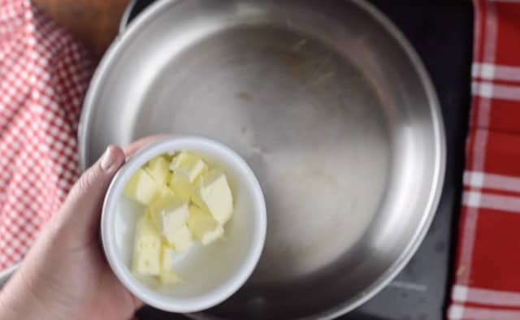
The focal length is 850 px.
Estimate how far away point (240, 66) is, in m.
0.558
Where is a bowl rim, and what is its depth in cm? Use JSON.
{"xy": [224, 285], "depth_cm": 42.4}
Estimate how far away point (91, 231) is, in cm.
46.6
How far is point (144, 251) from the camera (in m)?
0.421
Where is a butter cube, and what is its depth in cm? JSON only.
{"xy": [146, 248], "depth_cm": 42.2}
